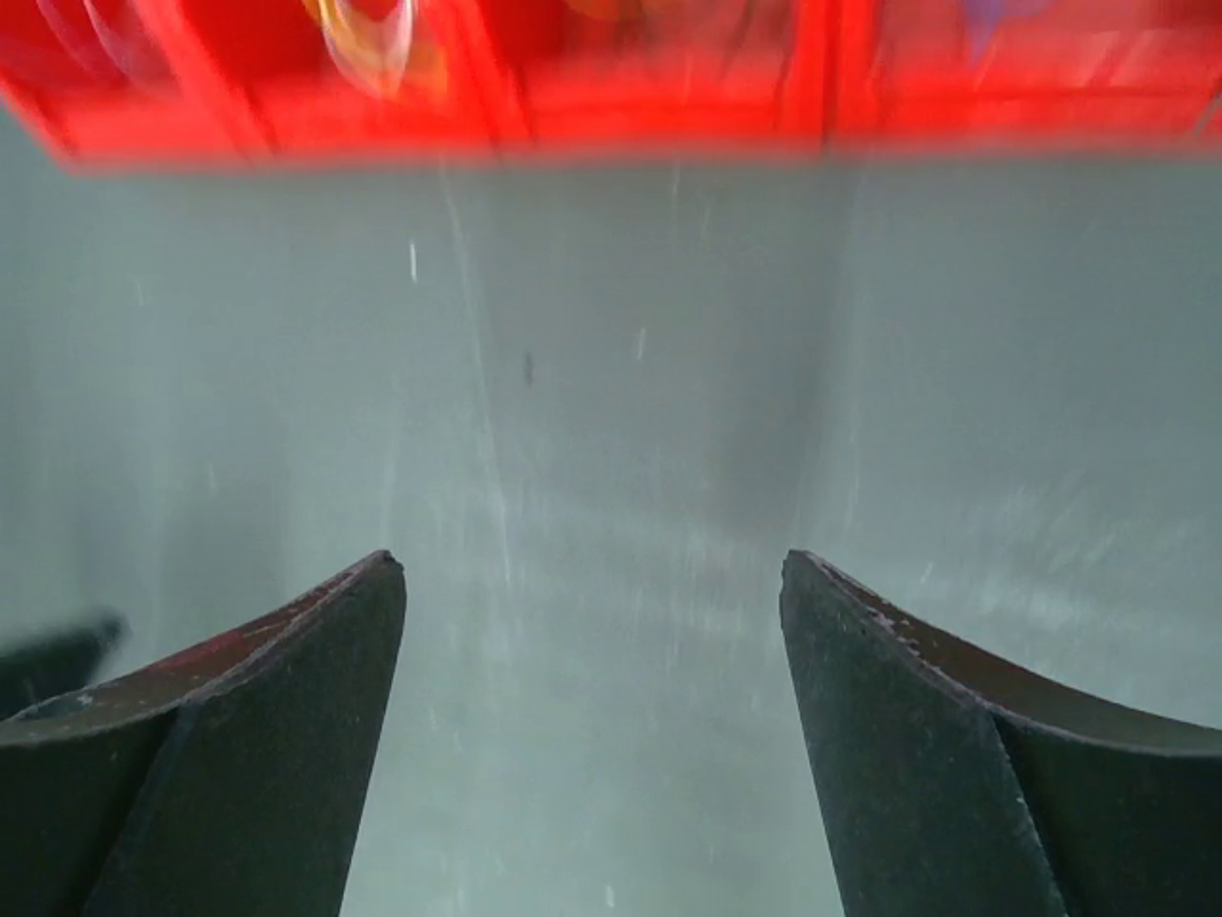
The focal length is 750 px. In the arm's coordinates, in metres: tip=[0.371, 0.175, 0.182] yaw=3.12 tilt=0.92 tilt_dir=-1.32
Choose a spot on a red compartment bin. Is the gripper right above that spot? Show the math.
Red compartment bin: at (1066, 71)
Going straight down, the gripper lands at: (730, 517)
Gap right in the image ~ 0.106 m
Gap up in the image ~ 0.134 m
Image right, in the arm's axes = (cos(yaw), sin(yaw)) = (cos(3.12), sin(3.12)) = (-1.000, 0.022)
Image up, in the arm's axes = (-sin(yaw), cos(yaw)) = (-0.022, -1.000)
Move = gap right * image right + gap up * image up = 0.106 * (-1.000, 0.022) + 0.134 * (-0.022, -1.000) = (-0.109, -0.132) m
New position = tip + move = (0.371, 0.175) + (-0.109, -0.132) = (0.262, 0.043) m
Length of the move = sqrt((-0.109)**2 + (-0.132)**2) = 0.171 m
Lined up (within 0.02 m)? 0.171 >= 0.02, so no
